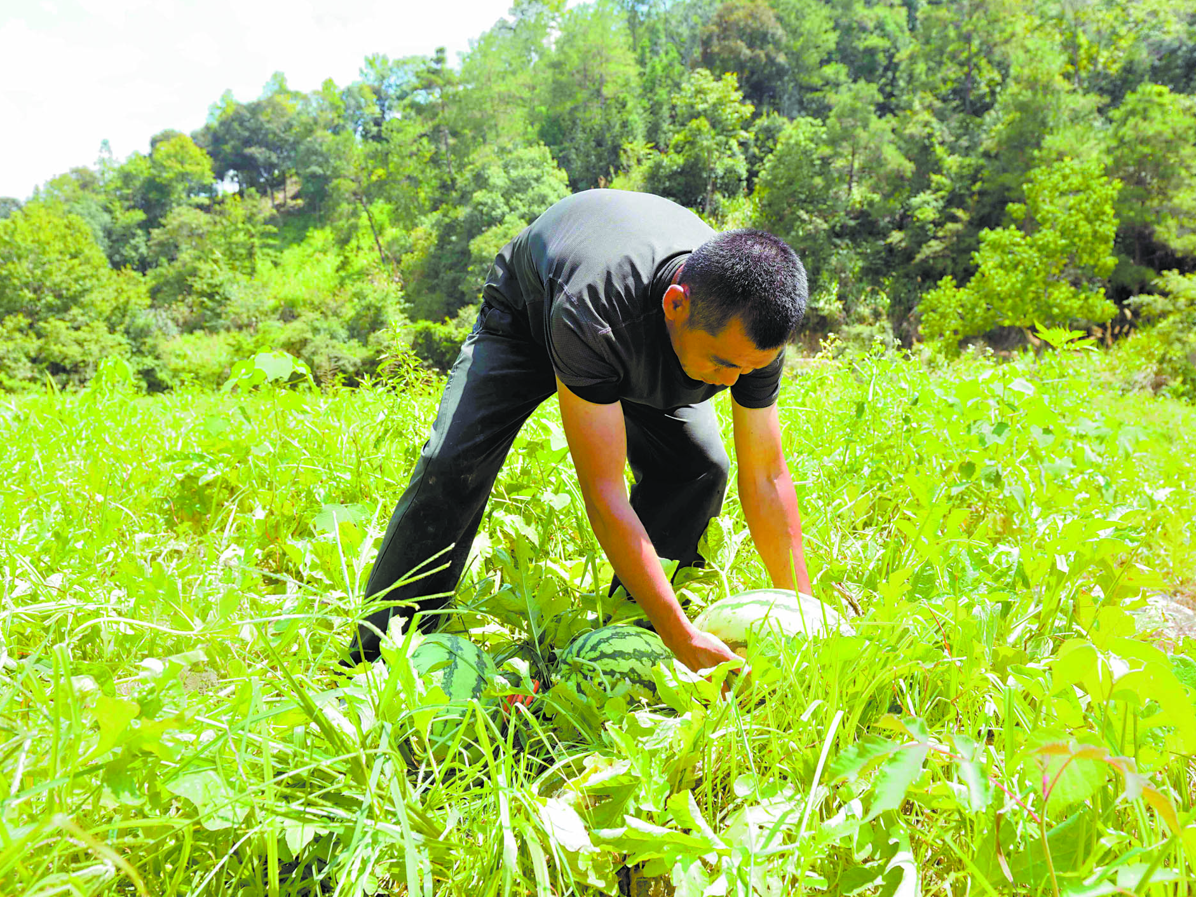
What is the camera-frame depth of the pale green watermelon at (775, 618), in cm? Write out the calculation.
Edge pixels: (696, 626), (833, 609)
Actual span across the line of sight: about 32.2 cm
Span in the image = sqrt((833 - 696)^2 + (626 - 609)^2) = 138 px
Focal length: about 760 px
Distance = focal length * actual span / span in the image = 760 * 32.2 / 138 = 177.3 cm
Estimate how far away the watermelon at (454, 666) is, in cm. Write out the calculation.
Edge pixels: (421, 641), (483, 689)
Actual span across the line of sight: about 16.7 cm
Span in the image = sqrt((483 - 421)^2 + (689 - 641)^2) = 78 px
Distance = focal length * actual span / span in the image = 760 * 16.7 / 78 = 162.7 cm
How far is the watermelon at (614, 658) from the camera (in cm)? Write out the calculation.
Edge pixels: (558, 661), (671, 661)
Actual span across the line of sight: about 25.2 cm
Span in the image = 671 - 558 = 113 px
Distance = focal length * actual span / span in the image = 760 * 25.2 / 113 = 169.5 cm
